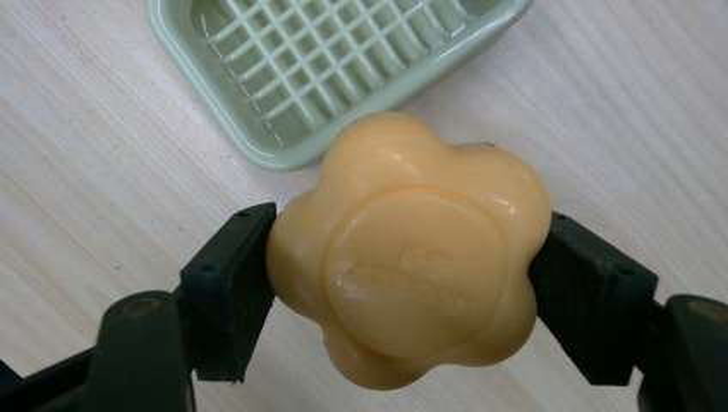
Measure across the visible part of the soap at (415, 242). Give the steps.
Real span ~ 5.5 cm
Opposite edges: (363, 387), (451, 145)
Span in the image = sqrt((451 - 363)**2 + (387 - 145)**2) = 258 px
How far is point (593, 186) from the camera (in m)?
0.16
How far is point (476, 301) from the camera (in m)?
0.07
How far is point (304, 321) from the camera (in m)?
0.18
